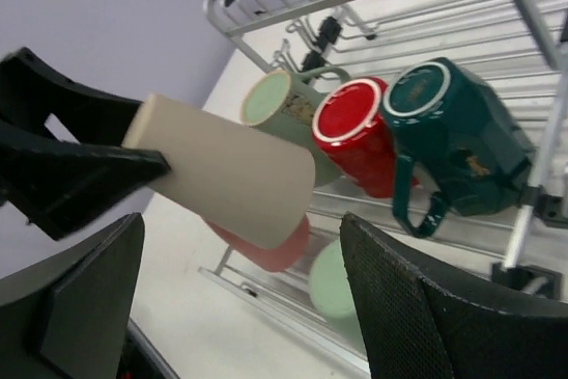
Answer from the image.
the teal cup at pixel <451, 127> or the red cup at pixel <350, 132> closer to end-of-arm tool: The teal cup
the mint green cup at pixel <279, 106> distance from fingertips: 26.2 cm
fingertips → the tan-brown cup at pixel <244, 179>: 12.1 cm
